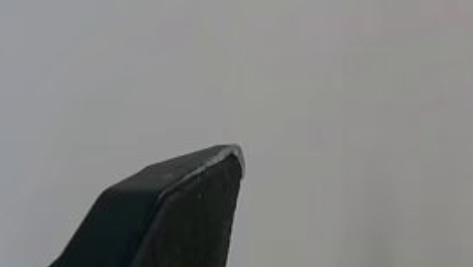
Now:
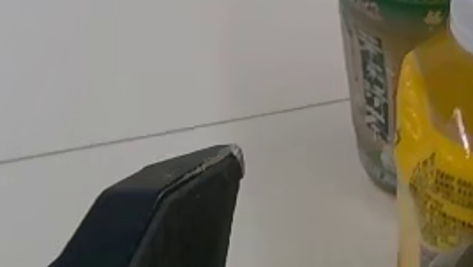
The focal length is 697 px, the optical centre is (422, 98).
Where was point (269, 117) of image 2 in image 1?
out of view
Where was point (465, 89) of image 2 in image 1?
out of view
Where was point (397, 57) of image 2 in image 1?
out of view
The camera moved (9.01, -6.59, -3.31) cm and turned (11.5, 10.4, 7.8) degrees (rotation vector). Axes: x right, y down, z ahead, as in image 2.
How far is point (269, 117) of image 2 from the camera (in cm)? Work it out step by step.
In image 1: out of view, so can't triangulate
Estimated depth ≈ 34.1 cm
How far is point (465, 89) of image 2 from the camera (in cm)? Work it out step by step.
In image 1: out of view, so can't triangulate
Estimated depth ≈ 17.1 cm
